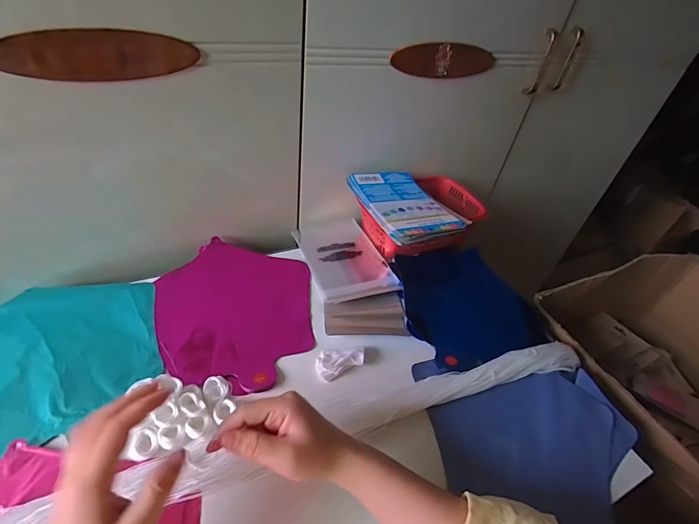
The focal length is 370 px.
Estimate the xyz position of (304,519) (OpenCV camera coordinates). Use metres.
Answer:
(-0.045, 0.256, 0.366)

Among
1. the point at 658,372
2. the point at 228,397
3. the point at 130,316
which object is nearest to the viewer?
the point at 228,397

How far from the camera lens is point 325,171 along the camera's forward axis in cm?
68.1

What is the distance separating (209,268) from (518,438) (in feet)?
1.55

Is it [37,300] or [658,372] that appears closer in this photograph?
[37,300]

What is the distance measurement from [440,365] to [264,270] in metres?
0.29

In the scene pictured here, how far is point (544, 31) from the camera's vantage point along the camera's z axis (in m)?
0.63

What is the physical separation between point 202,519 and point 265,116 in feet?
1.96

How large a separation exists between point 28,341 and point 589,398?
27.89 inches

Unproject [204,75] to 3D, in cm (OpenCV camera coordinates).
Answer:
(-25.8, -33.1, 65.2)

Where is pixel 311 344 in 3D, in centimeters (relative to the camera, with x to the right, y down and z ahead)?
(-5.0, 10.9, 48.1)

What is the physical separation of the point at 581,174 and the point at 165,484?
3.902 ft

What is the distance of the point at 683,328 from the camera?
943 mm

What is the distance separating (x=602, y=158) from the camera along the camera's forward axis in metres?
1.00

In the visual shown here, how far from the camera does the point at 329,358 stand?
1.516 feet

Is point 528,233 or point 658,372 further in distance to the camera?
point 528,233

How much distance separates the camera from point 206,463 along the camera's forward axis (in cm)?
35.2

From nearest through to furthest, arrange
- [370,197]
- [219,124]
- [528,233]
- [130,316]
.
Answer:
1. [130,316]
2. [370,197]
3. [219,124]
4. [528,233]

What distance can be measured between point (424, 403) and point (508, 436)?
105 millimetres

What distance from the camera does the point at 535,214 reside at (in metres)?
1.13

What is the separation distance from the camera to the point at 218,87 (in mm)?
655

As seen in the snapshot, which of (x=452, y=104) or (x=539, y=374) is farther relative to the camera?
(x=452, y=104)

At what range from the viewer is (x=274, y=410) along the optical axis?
0.29 metres
